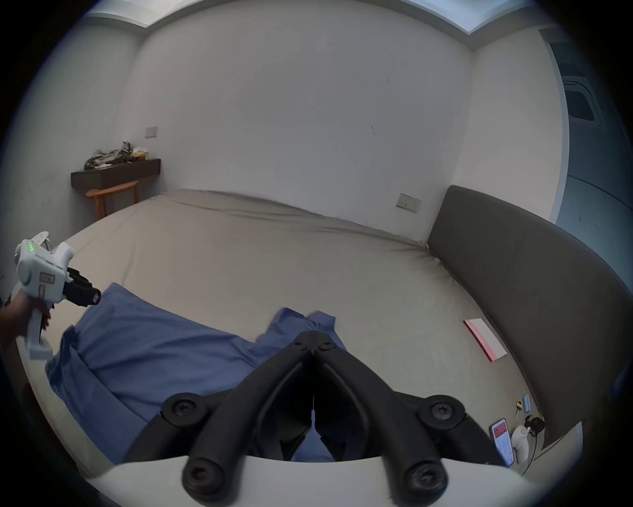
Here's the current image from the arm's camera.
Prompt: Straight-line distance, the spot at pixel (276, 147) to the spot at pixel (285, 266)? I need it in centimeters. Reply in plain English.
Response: Around 87.2 centimeters, point to point.

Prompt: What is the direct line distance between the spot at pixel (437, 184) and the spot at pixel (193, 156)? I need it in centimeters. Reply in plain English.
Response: They're about 182.6 centimeters apart.

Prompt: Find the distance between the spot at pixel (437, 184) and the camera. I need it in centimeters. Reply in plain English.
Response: It's roughly 110.4 centimeters from the lens.

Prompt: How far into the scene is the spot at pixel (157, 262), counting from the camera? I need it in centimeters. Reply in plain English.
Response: Somewhere near 45.6 centimeters.

